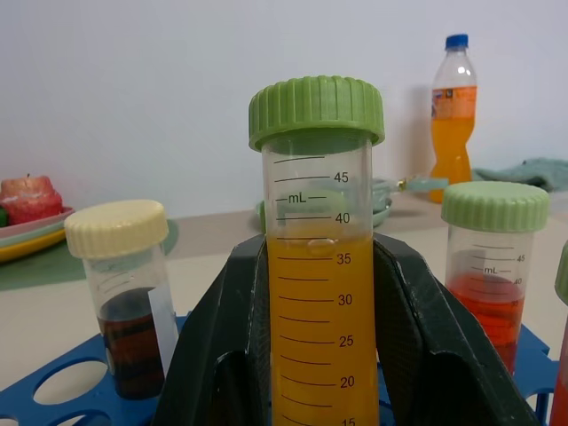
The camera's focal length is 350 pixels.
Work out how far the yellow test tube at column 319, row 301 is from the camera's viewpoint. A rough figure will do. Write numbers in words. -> Eighty-eight millimetres
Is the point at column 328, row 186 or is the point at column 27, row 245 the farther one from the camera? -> The point at column 27, row 245
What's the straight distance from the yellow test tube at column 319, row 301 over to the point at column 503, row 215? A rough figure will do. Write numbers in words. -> Seventy-seven millimetres
